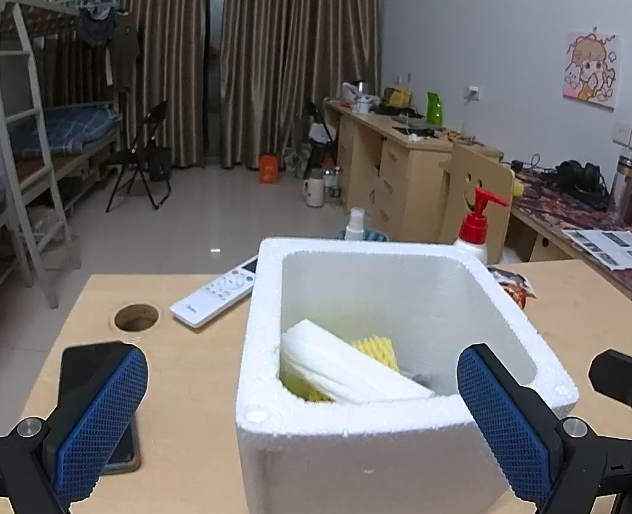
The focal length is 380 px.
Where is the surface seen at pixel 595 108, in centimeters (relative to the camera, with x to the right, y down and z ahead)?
(111.0, -56.3, 109.3)

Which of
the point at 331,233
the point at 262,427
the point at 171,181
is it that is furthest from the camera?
the point at 171,181

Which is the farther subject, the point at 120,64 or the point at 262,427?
the point at 120,64

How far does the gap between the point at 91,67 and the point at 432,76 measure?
3035 mm

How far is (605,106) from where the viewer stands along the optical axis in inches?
40.95

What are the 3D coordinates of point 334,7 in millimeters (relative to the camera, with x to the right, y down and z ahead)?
(200, -2337, 2975)

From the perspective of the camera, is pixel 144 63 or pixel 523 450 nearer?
pixel 523 450

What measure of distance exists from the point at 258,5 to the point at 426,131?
7.037ft

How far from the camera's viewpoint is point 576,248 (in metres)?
0.722

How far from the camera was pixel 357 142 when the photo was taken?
2.444 meters

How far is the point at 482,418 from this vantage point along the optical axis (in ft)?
0.297

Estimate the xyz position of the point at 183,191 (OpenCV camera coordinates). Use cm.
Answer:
(-108.2, -53.1, 291.0)

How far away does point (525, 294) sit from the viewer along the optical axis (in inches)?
20.67

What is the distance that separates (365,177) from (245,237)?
0.924 metres

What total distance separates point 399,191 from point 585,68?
1.079m

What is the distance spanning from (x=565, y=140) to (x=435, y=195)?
696 millimetres

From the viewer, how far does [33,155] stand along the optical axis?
2112 mm

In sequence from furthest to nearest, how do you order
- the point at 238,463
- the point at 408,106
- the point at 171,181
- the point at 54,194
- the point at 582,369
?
the point at 171,181
the point at 408,106
the point at 54,194
the point at 582,369
the point at 238,463

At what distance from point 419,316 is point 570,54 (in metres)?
1.579

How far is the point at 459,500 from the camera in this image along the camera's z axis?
0.188 metres

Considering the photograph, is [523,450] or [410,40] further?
[410,40]

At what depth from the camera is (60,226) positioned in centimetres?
161.2

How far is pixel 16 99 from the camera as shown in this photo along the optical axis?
2.300 m
